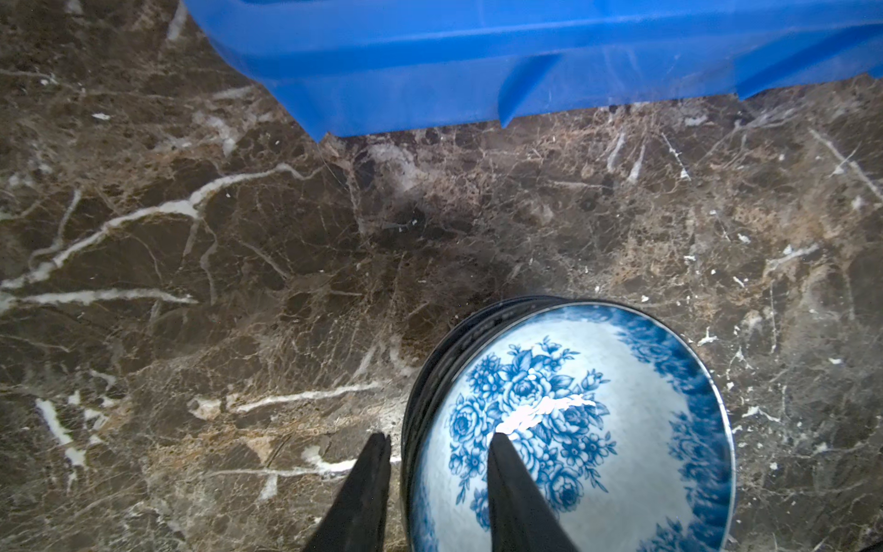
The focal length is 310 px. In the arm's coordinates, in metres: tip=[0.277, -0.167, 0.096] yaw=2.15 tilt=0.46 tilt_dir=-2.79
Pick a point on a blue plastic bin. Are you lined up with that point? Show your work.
Blue plastic bin: pixel (366, 66)
Where the gripper would land: (435, 455)
Gap right in the picture ≈ -0.019 m
Gap up in the picture ≈ 0.106 m
Picture right, in the arm's axes = (cos(yaw), sin(yaw)) = (cos(2.15), sin(2.15)) = (-0.547, 0.837)
Picture up, in the arm's axes = (-sin(yaw), cos(yaw)) = (-0.837, -0.547)
Move = gap right * picture right + gap up * picture up = -0.019 * (-0.547, 0.837) + 0.106 * (-0.837, -0.547) = (-0.078, -0.074) m
Target = tip + move = (0.277, -0.167) + (-0.078, -0.074) = (0.199, -0.241) m
Length of the move = sqrt((-0.078)^2 + (-0.074)^2) = 0.108 m
Lined up (within 0.02 m)? 0.108 >= 0.02, so no
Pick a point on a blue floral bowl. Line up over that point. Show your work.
Blue floral bowl: pixel (581, 378)
Where the gripper would land: (435, 455)
Gap right in the picture ≈ 0.069 m
Gap up in the picture ≈ 0.007 m
Picture right, in the arm's axes = (cos(yaw), sin(yaw)) = (cos(2.15), sin(2.15)) = (-0.547, 0.837)
Picture up, in the arm's axes = (-sin(yaw), cos(yaw)) = (-0.837, -0.547)
Move = gap right * picture right + gap up * picture up = 0.069 * (-0.547, 0.837) + 0.007 * (-0.837, -0.547) = (-0.044, 0.054) m
Target = tip + move = (0.277, -0.167) + (-0.044, 0.054) = (0.233, -0.113) m
Length of the move = sqrt((-0.044)^2 + 0.054^2) = 0.070 m
Lined up to begin with (within 0.02 m)? 0.070 >= 0.02, so no
